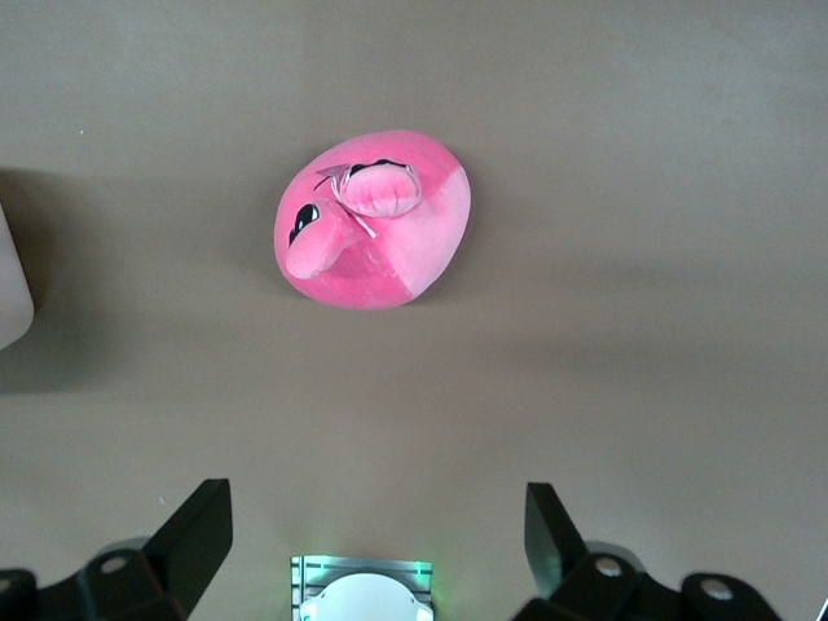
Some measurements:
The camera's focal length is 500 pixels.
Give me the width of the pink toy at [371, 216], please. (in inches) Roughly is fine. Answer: 6 inches.
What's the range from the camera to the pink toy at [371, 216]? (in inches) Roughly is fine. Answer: 15 inches.
